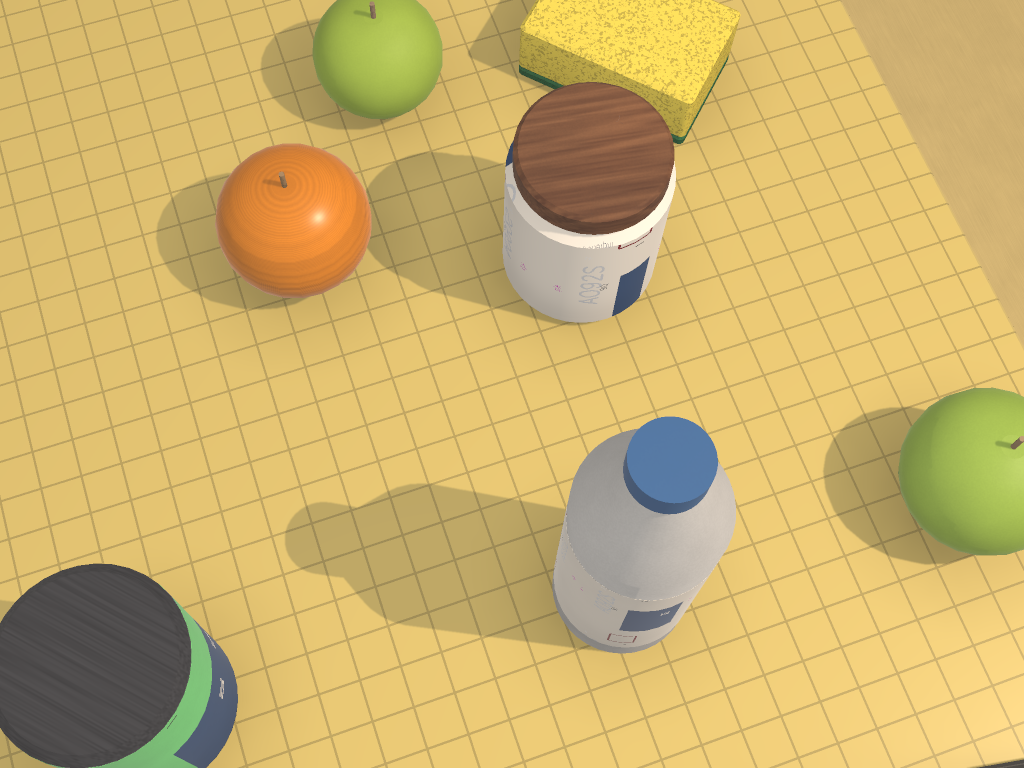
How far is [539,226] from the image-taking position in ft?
1.92

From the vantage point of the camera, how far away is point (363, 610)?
1.997 feet

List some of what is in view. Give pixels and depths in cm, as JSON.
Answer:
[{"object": "sponge", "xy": [632, 49], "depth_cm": 67.3}, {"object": "can", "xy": [112, 675], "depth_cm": 48.8}]

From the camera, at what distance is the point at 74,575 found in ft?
1.64

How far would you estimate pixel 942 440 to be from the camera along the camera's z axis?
0.58 m

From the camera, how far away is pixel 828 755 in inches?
23.22

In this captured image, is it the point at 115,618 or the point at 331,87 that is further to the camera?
the point at 331,87

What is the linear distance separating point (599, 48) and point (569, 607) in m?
0.28

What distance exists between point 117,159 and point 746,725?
1.357 ft

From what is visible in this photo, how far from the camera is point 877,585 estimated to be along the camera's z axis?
2.027 ft

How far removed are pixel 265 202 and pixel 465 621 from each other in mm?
208

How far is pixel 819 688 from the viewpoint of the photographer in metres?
0.60

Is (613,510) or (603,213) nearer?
(613,510)

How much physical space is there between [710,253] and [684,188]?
0.04 meters

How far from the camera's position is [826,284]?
673 millimetres

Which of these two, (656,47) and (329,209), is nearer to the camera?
(329,209)

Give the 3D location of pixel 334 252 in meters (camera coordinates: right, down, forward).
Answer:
(-0.081, -0.060, 0.619)

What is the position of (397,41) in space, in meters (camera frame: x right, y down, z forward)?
(-0.055, -0.165, 0.653)
